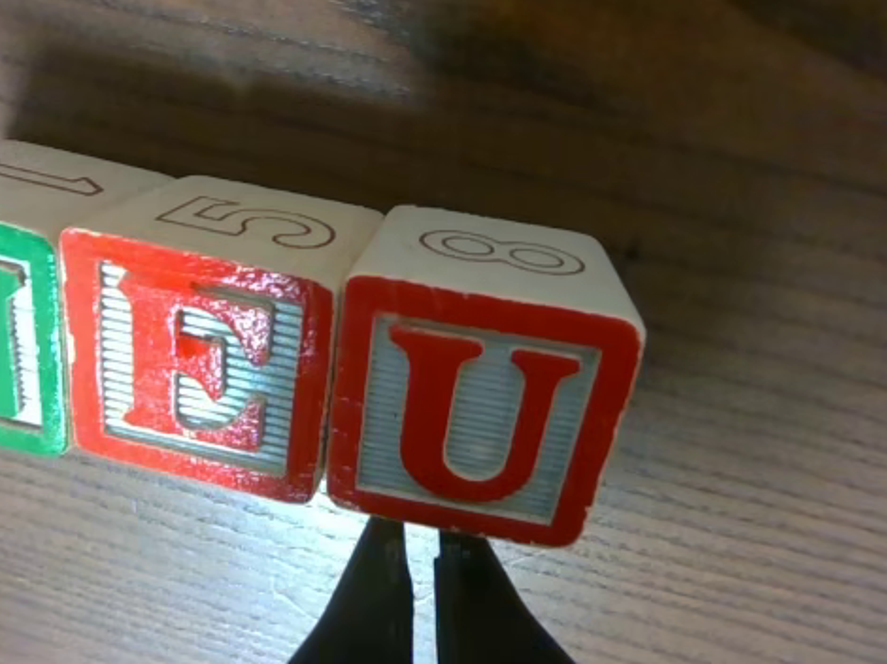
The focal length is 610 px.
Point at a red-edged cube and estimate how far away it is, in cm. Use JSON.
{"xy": [206, 266], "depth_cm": 6.2}
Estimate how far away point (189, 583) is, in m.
0.124
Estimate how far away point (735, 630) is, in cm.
10.9
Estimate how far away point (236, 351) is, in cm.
6.5
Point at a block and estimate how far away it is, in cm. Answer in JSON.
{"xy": [491, 340], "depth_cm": 6.0}
